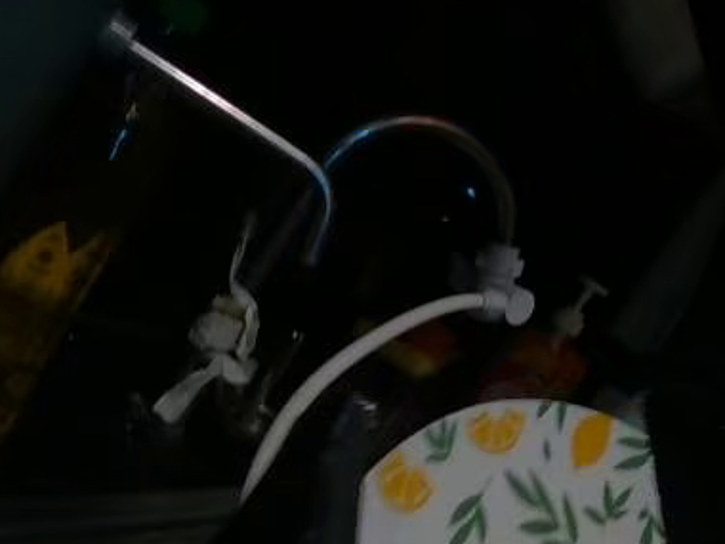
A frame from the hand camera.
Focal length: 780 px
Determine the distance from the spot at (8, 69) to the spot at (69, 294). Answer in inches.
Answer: Straight line: 6.9 inches.
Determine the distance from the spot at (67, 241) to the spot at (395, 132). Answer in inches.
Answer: Straight line: 8.8 inches.
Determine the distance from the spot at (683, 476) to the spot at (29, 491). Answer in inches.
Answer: Straight line: 17.3 inches.
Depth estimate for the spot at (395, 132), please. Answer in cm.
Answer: Somewhere near 52.7 centimeters.
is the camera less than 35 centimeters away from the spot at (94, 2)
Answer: yes
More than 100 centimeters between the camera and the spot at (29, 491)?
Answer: no
